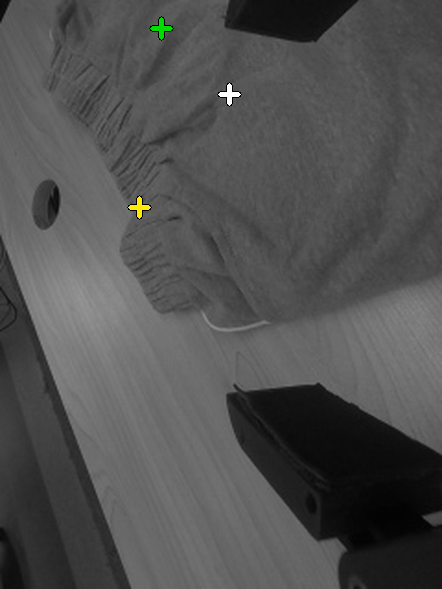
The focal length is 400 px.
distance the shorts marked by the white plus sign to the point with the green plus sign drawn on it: 9.0 cm
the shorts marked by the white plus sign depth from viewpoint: 23.3 cm
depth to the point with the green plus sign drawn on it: 26.7 cm
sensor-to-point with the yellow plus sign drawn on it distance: 28.0 cm
